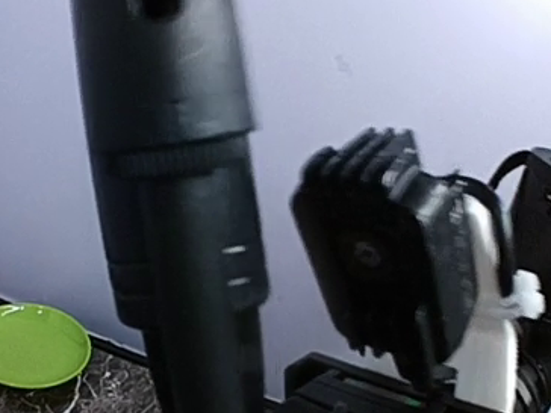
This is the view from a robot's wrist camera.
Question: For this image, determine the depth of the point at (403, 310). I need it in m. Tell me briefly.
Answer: 0.112 meters from the camera.

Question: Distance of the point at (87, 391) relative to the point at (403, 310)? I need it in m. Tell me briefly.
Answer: It's about 0.505 meters.

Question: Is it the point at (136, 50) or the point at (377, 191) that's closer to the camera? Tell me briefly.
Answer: Closer: the point at (136, 50)

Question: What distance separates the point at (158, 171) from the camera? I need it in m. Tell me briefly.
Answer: 0.066 meters from the camera.

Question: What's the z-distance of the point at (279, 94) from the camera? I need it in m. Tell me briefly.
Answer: The point at (279, 94) sits about 0.548 meters away.

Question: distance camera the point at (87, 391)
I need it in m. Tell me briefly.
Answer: Somewhere near 0.520 meters.

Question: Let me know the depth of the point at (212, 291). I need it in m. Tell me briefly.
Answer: The point at (212, 291) sits about 0.070 meters away.

